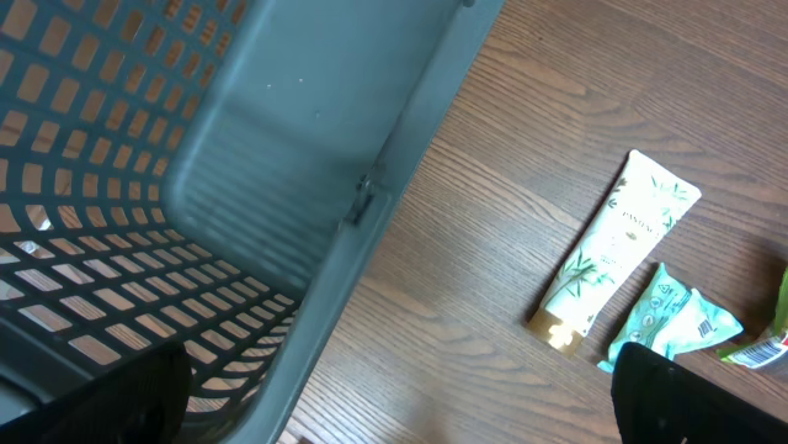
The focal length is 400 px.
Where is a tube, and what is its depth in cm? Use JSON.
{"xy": [653, 197], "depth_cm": 39.0}
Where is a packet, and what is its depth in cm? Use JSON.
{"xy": [677, 322], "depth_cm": 36.6}
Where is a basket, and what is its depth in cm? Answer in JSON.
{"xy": [219, 122], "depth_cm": 46.4}
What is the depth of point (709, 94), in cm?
40.4
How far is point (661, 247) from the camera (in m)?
0.405
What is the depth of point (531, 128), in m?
0.424
